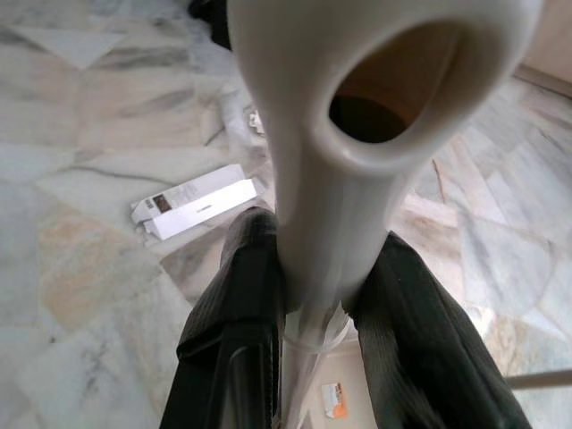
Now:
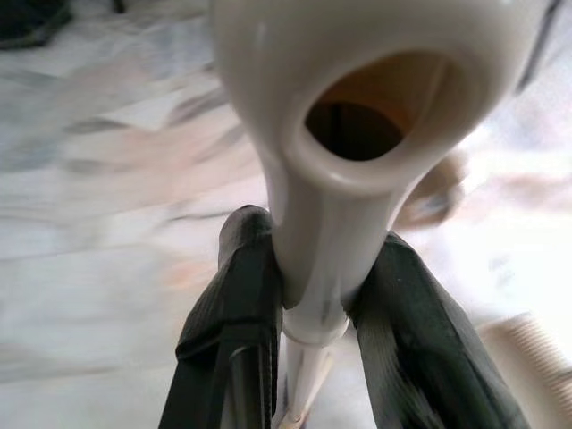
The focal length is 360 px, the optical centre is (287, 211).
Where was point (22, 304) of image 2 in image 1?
out of view
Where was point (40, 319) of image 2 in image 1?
out of view
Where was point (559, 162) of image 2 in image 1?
[451, 214]
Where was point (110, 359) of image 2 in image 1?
out of view
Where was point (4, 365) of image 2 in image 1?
out of view
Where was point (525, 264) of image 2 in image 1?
hidden
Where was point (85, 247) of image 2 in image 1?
out of view
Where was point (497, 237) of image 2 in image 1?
hidden
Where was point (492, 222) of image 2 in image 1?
hidden
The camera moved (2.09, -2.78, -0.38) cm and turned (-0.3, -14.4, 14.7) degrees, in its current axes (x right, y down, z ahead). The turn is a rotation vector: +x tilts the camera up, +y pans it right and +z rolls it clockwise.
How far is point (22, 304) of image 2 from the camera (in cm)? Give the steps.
Same point in image 1: out of view, so can't triangulate
Estimated depth ≈ 85.4 cm
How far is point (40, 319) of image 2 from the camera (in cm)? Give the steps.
Same point in image 1: out of view, so can't triangulate
Estimated depth ≈ 83.9 cm
